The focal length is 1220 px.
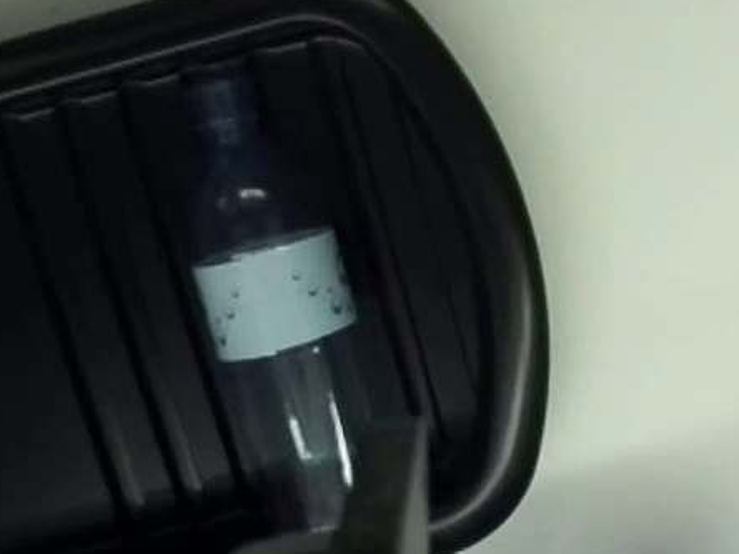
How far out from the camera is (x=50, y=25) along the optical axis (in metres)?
0.336

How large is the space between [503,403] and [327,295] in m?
0.053

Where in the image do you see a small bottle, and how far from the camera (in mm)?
(277,296), 303 mm

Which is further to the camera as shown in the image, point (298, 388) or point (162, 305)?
point (162, 305)

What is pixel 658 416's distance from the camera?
33.4 centimetres

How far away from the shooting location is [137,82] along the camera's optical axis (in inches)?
13.05

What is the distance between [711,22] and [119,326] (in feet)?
0.593

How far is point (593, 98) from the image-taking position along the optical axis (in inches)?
12.52

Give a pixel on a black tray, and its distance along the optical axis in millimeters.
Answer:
[510,247], 306 millimeters

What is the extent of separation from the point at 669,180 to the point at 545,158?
34mm

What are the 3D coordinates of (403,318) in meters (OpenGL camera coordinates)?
(0.010, -0.011, -0.335)

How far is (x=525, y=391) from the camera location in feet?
1.015

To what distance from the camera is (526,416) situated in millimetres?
310

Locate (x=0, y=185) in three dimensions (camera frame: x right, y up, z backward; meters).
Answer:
(-0.099, 0.025, -0.345)

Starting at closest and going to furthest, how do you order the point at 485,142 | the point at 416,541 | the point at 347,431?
the point at 416,541 → the point at 485,142 → the point at 347,431

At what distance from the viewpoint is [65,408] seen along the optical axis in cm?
35.6

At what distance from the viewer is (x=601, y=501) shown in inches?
13.42

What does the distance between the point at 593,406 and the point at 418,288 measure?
5.9 centimetres

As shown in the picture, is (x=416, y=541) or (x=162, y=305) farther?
(x=162, y=305)
